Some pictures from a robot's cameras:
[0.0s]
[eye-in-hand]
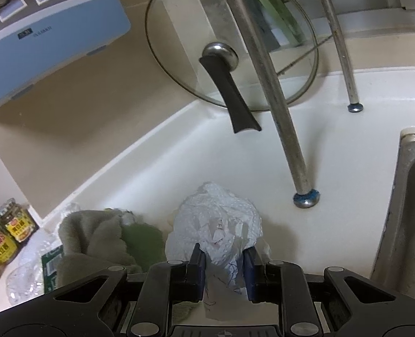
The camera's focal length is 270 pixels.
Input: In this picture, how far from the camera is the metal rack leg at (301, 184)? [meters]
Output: The photo places the metal rack leg at (301, 184) at a depth of 0.270 meters.
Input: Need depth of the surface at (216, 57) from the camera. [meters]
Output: The surface at (216, 57) is at a depth of 0.432 meters.
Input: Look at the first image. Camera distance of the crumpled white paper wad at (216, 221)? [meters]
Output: The crumpled white paper wad at (216, 221) lies at roughly 0.134 meters from the camera.
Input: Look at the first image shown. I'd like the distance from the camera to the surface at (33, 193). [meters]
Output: The camera's distance to the surface at (33, 193) comes out to 0.402 meters.
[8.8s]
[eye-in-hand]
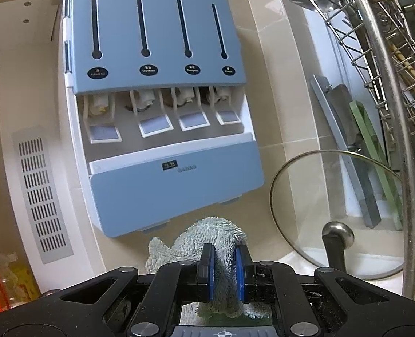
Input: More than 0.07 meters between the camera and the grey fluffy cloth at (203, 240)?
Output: yes
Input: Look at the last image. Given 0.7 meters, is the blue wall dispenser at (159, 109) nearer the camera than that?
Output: yes
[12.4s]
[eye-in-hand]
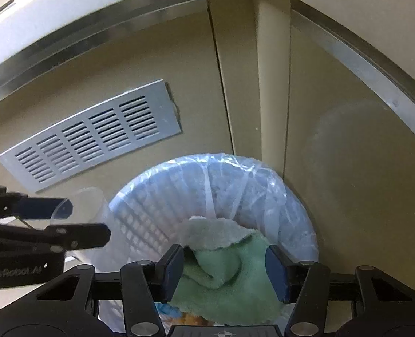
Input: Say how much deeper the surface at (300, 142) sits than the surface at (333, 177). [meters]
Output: Behind the surface at (333, 177), at a greater camera distance, sits the surface at (300, 142), by 0.046 meters.
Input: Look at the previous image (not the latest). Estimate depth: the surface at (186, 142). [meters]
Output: The surface at (186, 142) appears at a camera distance of 0.419 meters.
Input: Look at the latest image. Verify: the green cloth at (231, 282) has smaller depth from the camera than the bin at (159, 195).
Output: yes
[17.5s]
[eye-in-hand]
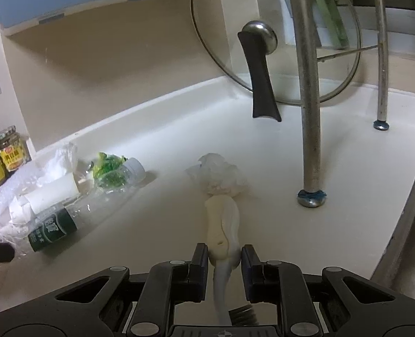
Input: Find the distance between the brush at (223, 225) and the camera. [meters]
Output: Relative to the camera, the brush at (223, 225) sits at a depth of 0.130 meters.
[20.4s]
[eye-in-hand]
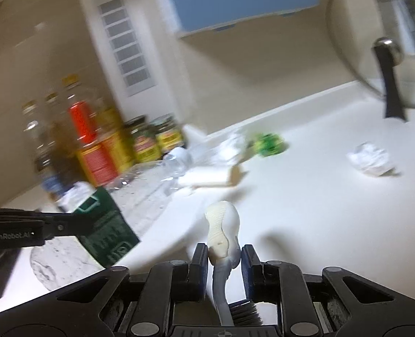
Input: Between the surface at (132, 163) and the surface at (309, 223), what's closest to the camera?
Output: Comparing the surface at (132, 163) and the surface at (309, 223), the smaller distance from the camera belongs to the surface at (309, 223).
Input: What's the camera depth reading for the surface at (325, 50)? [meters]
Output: From where the picture was taken, the surface at (325, 50) is about 0.580 meters away.
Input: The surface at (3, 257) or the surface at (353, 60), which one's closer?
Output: Between the surface at (353, 60) and the surface at (3, 257), the one more in the foreground is the surface at (3, 257).
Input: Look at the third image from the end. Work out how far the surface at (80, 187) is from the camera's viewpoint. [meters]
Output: Relative to the camera, the surface at (80, 187) sits at a depth of 0.353 meters.
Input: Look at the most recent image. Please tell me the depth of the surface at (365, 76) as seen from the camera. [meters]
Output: Looking through the camera, the surface at (365, 76) is about 0.604 meters away.
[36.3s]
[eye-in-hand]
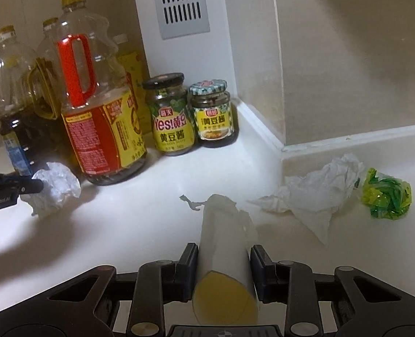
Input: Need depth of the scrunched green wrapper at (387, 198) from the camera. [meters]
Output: The camera sees the scrunched green wrapper at (387, 198) at a depth of 0.232 meters.
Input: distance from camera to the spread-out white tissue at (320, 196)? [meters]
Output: The camera's distance to the spread-out white tissue at (320, 196) comes out to 0.248 meters.
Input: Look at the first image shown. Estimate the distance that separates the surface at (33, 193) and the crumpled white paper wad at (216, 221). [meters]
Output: The Euclidean distance from the surface at (33, 193) to the crumpled white paper wad at (216, 221) measures 0.406 meters.
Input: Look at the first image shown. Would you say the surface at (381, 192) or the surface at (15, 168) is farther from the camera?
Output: Between the surface at (15, 168) and the surface at (381, 192), the one that lies farther from the camera is the surface at (15, 168).
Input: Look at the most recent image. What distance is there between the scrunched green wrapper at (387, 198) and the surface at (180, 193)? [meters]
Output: The Euclidean distance from the scrunched green wrapper at (387, 198) to the surface at (180, 193) measures 0.246 meters.
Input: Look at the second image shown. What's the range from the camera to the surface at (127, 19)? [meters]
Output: The camera is separated from the surface at (127, 19) by 0.366 meters.
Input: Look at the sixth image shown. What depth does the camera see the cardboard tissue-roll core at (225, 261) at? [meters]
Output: The camera's distance to the cardboard tissue-roll core at (225, 261) comes out to 0.114 meters.
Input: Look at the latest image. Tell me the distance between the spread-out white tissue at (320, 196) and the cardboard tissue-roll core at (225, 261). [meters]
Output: Going straight from the spread-out white tissue at (320, 196) to the cardboard tissue-roll core at (225, 261) covers 0.168 meters.
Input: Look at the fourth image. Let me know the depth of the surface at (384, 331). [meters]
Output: The depth at the surface at (384, 331) is 0.046 meters.
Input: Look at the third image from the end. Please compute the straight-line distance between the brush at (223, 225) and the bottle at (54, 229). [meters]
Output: The distance of the brush at (223, 225) from the bottle at (54, 229) is about 0.226 meters.
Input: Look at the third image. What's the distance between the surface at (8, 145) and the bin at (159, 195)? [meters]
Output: The direct distance between the surface at (8, 145) and the bin at (159, 195) works out to 0.205 meters.
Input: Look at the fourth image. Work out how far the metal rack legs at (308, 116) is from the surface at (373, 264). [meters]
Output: distance from the metal rack legs at (308, 116) to the surface at (373, 264) is roughly 0.135 meters
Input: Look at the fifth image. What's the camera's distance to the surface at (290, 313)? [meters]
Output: As far as I can tell, the surface at (290, 313) is 0.060 meters from the camera.
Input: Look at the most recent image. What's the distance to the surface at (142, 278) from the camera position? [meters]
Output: The distance from the camera to the surface at (142, 278) is 0.082 meters.
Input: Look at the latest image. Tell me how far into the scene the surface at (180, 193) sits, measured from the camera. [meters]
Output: The camera sees the surface at (180, 193) at a depth of 0.349 meters.
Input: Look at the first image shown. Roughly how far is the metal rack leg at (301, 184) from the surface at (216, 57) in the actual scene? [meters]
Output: In the real scene, the metal rack leg at (301, 184) and the surface at (216, 57) are separated by 0.272 meters, point to point.
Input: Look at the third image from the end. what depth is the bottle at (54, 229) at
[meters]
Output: The depth of the bottle at (54, 229) is 0.263 meters.
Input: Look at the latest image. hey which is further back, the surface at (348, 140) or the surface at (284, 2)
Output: Given the surface at (348, 140) and the surface at (284, 2), the farther one from the lens is the surface at (348, 140).
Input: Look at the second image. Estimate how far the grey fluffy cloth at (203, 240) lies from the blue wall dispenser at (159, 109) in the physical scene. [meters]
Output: Between the blue wall dispenser at (159, 109) and the grey fluffy cloth at (203, 240), the distance is 0.334 meters.
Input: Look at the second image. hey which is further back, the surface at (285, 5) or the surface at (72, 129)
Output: Of the pair the surface at (285, 5) and the surface at (72, 129), the one farther out is the surface at (285, 5).
